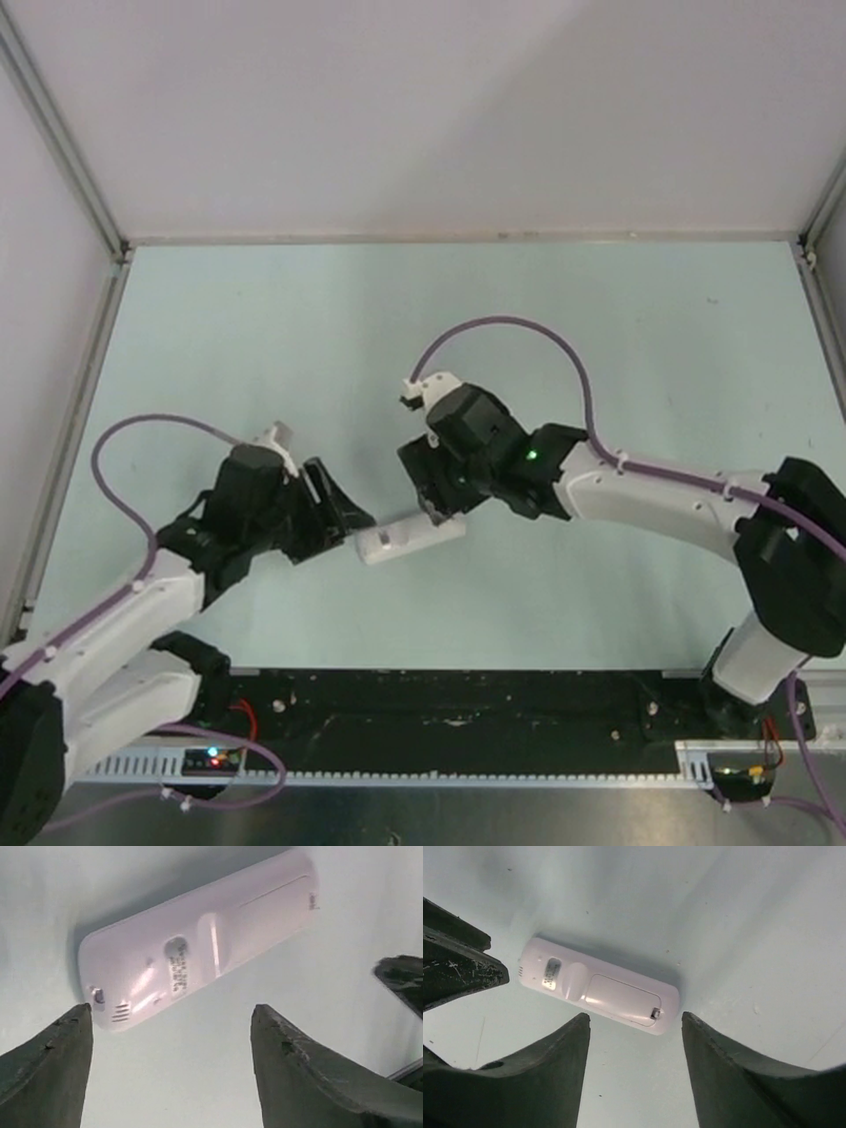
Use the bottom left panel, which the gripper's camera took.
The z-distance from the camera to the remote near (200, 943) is 0.195 m.
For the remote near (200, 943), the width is 0.042 m.
